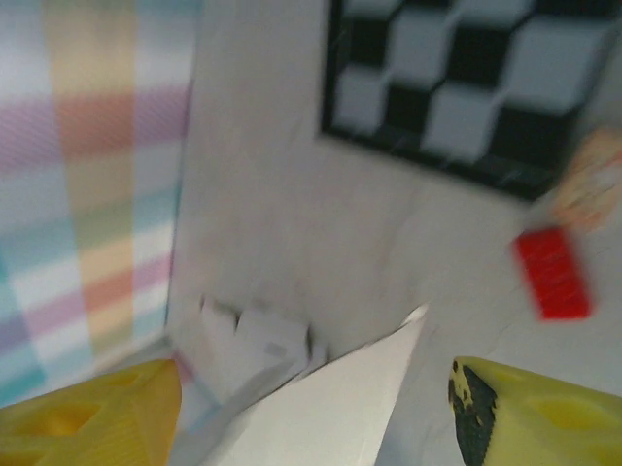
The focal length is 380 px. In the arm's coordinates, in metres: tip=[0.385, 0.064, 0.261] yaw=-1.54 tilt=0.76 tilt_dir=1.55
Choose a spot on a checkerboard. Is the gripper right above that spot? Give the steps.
Checkerboard: pixel (466, 79)
Where the gripper would land: (546, 188)
Gap right in the picture: about -0.056 m
Gap up in the picture: about 0.060 m
Picture right, in the arm's axes = (cos(yaw), sin(yaw)) = (cos(-1.54), sin(-1.54)) = (0.031, -1.000)
Picture up, in the arm's axes = (-sin(yaw), cos(yaw)) = (1.000, 0.031)
Move = gap right * picture right + gap up * picture up = -0.056 * (0.031, -1.000) + 0.060 * (1.000, 0.031) = (0.058, 0.058) m
Target = tip + move = (0.385, 0.064) + (0.058, 0.058) = (0.443, 0.122) m
Distance to move = sqrt(0.058^2 + 0.058^2) = 0.082 m
Lined up (within 0.02 m)? 0.082 >= 0.02, so no
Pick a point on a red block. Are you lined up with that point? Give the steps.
Red block: pixel (553, 273)
Where the gripper would land: (546, 188)
Gap right in the picture: about 0.013 m
Gap up in the picture: about -0.064 m
Picture right, in the arm's axes = (cos(yaw), sin(yaw)) = (cos(-1.54), sin(-1.54)) = (0.031, -1.000)
Picture up, in the arm's axes = (-sin(yaw), cos(yaw)) = (1.000, 0.031)
Move = gap right * picture right + gap up * picture up = 0.013 * (0.031, -1.000) + (-0.064) * (1.000, 0.031) = (-0.064, -0.015) m
Target = tip + move = (0.385, 0.064) + (-0.064, -0.015) = (0.321, 0.049) m
Distance to move = sqrt((-0.064)^2 + (-0.015)^2) = 0.066 m
Lined up (within 0.02 m)? 0.066 >= 0.02, so no
